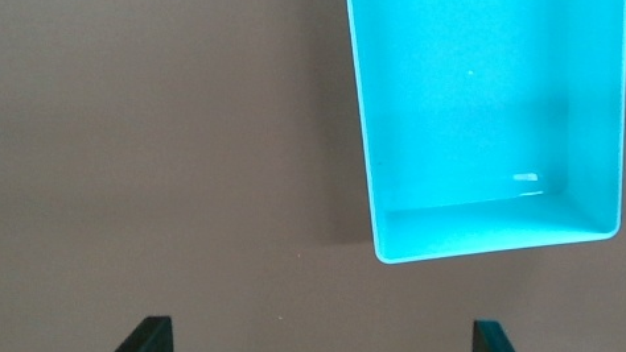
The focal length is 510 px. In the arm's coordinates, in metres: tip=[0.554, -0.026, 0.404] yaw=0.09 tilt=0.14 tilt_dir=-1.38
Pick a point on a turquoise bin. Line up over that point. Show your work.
Turquoise bin: at (487, 1)
Spot straight below the gripper: (342, 105)
Error right in the picture ~ 0.153 m
Error up in the picture ~ 0.109 m
Picture right, in the arm's axes = (cos(yaw), sin(yaw)) = (cos(0.09), sin(0.09)) = (0.996, 0.090)
Picture up, in the arm's axes = (-sin(yaw), cos(yaw)) = (-0.090, 0.996)
Move = error right * picture right + error up * picture up = 0.153 * (0.996, 0.090) + 0.109 * (-0.090, 0.996) = (0.143, 0.122) m
Target = tip + move = (0.554, -0.026) + (0.143, 0.122) = (0.697, 0.096) m
Distance to move = sqrt(0.143**2 + 0.122**2) = 0.188 m
Lined up already (within 0.02 m)? 0.188 >= 0.02, so no
